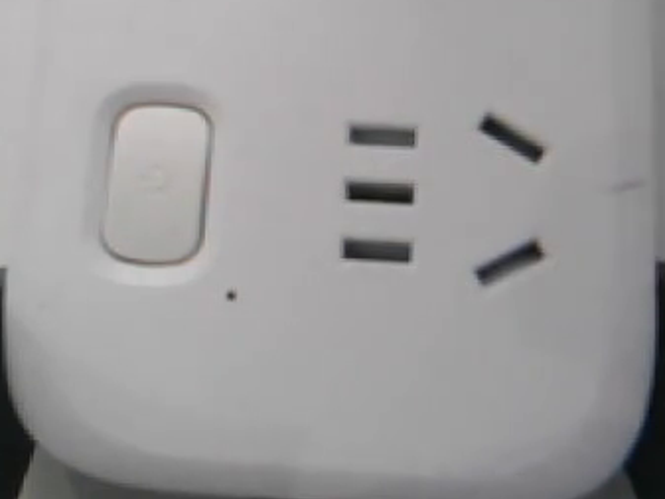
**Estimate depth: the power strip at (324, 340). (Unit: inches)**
3.9 in.

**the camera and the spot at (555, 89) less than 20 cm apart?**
Yes.

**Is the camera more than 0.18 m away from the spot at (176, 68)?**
No.

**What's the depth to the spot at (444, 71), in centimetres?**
10.1 cm.

